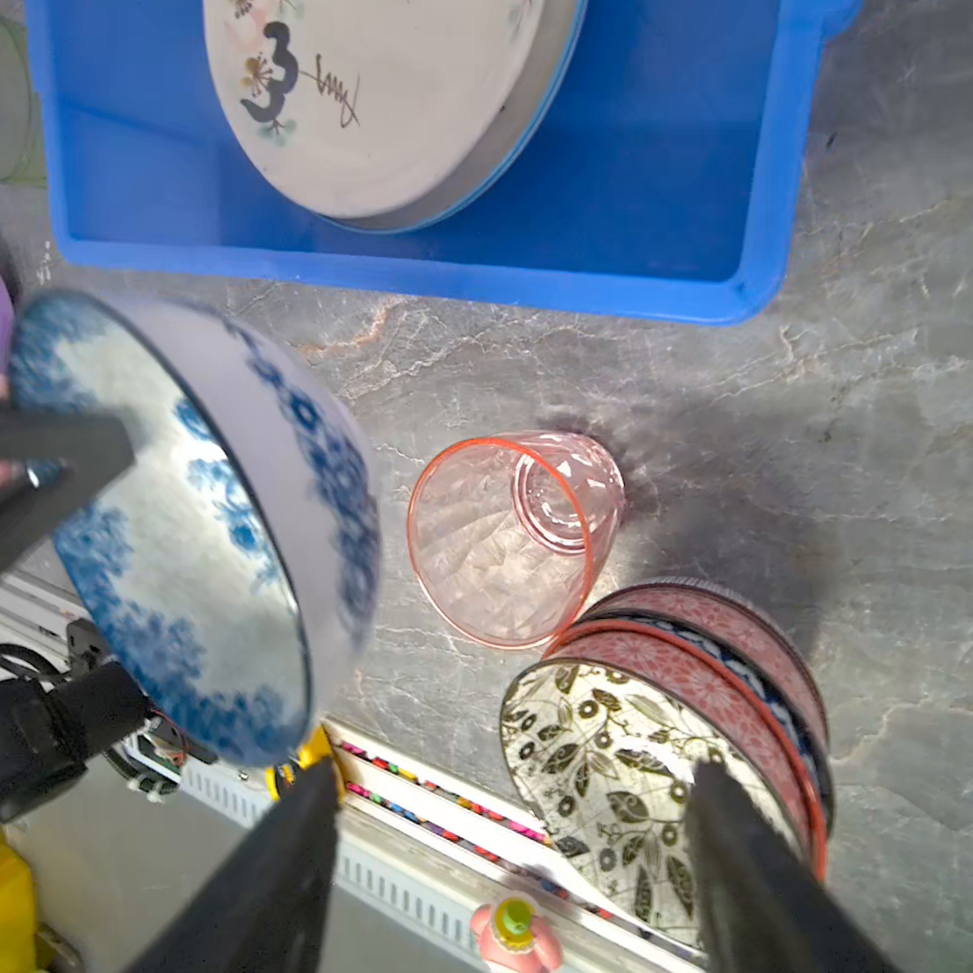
### How far is the cream plate at pixel column 380, row 89 in front of your fingers, counting only the gripper's forward direction, in metres? Tell me briefly.
Approx. 0.27 metres.

### If the end effector should aim straight at the cream plate at pixel column 380, row 89, what in-plane move is needed, in metres? Answer in a sentence.
0.06 metres to the left and 0.11 metres up should do it.

